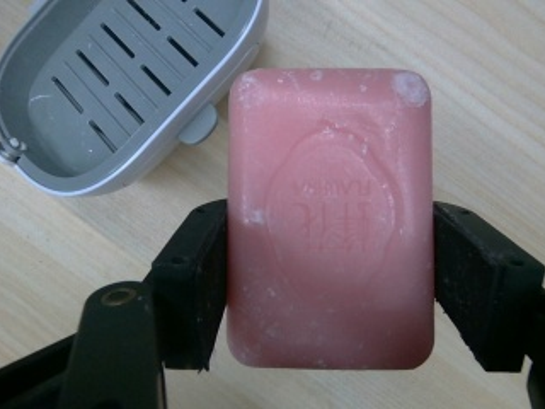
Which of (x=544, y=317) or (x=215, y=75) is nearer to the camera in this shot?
(x=544, y=317)

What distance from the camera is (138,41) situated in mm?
164

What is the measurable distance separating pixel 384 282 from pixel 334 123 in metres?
0.04

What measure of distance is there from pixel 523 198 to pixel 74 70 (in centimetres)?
22.7

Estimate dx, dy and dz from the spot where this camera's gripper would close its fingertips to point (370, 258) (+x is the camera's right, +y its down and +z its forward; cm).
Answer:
(0.7, 0.6, -2.7)

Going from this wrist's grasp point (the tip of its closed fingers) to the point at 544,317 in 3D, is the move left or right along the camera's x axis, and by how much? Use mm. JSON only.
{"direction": "right", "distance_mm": 34}

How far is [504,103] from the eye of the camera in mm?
182

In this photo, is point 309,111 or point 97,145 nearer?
point 309,111

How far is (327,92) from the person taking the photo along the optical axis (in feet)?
0.28

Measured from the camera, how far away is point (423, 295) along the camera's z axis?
85mm

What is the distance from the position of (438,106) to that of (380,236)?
13.0 centimetres

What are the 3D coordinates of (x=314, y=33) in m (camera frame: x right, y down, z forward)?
(0.022, -0.088, 0.188)

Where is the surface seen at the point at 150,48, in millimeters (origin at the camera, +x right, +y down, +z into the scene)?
(-52, -67, 162)

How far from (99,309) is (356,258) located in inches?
2.10

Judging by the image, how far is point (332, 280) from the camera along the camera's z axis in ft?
0.28

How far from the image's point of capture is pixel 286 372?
200 mm

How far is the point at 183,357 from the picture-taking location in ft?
0.24

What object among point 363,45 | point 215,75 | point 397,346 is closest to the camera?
point 397,346

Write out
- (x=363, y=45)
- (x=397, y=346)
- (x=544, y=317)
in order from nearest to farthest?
(x=544, y=317)
(x=397, y=346)
(x=363, y=45)

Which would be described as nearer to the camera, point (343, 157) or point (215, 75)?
point (343, 157)

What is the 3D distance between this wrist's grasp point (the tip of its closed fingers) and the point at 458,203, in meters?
0.11

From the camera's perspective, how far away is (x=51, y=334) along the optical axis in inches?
8.23

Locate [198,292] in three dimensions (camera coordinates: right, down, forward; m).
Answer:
(-0.014, 0.017, 0.071)

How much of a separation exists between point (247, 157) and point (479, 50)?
0.16 m

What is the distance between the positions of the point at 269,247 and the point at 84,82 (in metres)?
0.13

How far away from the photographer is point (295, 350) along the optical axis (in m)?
0.09

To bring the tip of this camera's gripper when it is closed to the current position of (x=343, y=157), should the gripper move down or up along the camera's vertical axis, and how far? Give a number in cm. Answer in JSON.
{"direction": "up", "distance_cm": 1.7}
